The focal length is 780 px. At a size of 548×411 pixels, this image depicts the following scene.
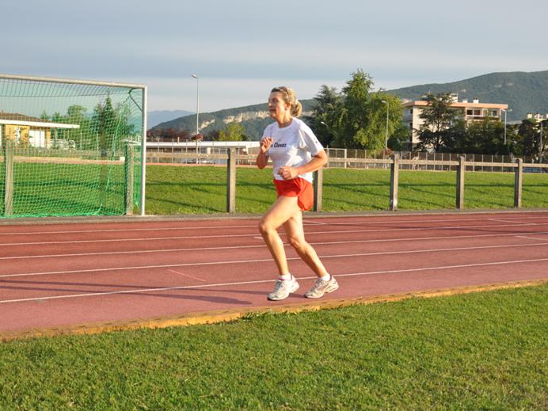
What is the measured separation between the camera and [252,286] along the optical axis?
27.1 ft

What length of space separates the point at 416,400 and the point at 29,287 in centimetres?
518

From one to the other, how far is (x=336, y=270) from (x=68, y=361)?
5.26m

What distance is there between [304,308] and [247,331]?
1114mm

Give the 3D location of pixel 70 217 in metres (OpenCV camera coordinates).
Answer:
(-4.13, 0.24, 16.14)

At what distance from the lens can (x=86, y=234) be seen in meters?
13.4

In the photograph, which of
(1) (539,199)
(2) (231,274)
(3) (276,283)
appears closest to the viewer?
(3) (276,283)

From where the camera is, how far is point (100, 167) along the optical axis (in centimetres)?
1796

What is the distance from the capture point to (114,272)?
920 cm

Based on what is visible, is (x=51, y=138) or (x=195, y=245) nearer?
(x=195, y=245)

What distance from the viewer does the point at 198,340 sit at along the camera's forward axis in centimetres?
531

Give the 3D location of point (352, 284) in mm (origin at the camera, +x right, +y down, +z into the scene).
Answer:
(864, 867, 8531)

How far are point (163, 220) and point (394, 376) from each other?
12712 mm

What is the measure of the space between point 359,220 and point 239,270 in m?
8.73

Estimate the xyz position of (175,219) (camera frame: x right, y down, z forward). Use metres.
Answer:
(-2.11, 0.30, 16.90)

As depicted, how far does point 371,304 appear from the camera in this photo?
6.69m

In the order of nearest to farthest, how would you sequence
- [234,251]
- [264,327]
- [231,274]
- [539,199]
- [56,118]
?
[264,327] → [231,274] → [234,251] → [56,118] → [539,199]

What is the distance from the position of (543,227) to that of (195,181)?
9827mm

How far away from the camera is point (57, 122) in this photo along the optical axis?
1705 cm

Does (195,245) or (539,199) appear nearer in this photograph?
(195,245)

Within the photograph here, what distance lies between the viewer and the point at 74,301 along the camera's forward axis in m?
7.34

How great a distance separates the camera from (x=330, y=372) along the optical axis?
179 inches
